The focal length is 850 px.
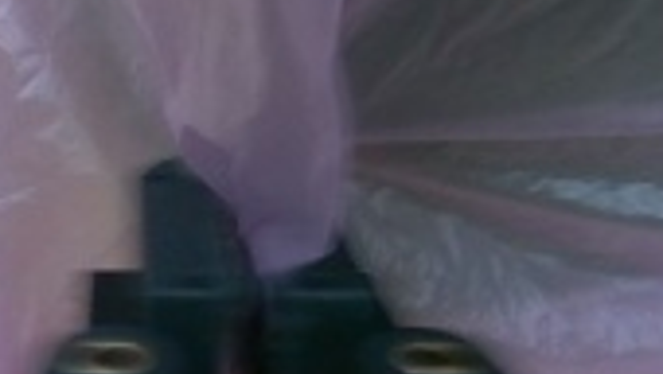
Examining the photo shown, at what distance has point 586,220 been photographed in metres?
0.163

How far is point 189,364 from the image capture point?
0.080 meters

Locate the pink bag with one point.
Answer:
[243,44]

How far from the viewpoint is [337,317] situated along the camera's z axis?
0.085m

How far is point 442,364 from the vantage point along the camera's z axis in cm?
7.7

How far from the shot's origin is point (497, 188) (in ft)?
0.537

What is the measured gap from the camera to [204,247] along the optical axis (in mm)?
91

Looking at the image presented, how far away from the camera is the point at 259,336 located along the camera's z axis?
86 millimetres

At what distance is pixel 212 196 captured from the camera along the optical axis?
0.345ft
